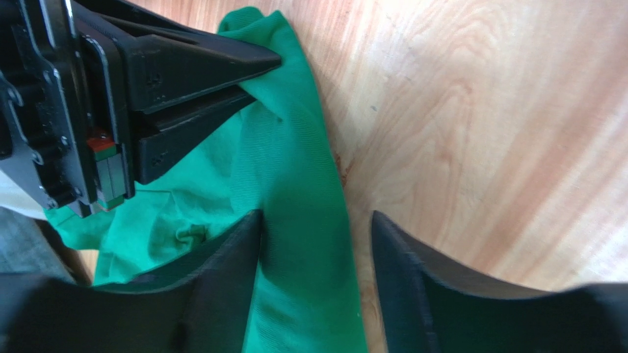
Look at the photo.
what is distance of the spot at pixel column 578, row 230 to the camera
No need to be exact.
=> 4 in.
Work out how far the spot at pixel column 27, row 143 is from the camera's viewpoint. No need to be exact.
=> 4 in.
Estimate the camera's range to the spot at pixel column 183, row 245. No need to be exact.
=> 9 in.
Estimate the real-world distance between the spot at pixel column 578, row 230 and the spot at pixel column 27, row 143. No need to be exact.
=> 7 in.
Depth estimate for the spot at pixel column 137, row 218, please. No need to be exact.
=> 10 in.
Work out how far the spot at pixel column 183, row 245 is from the spot at pixel column 570, row 194. No need to be exact.
=> 9 in.
distance from camera to the spot at pixel column 570, row 194? No need to be exact.
=> 4 in.
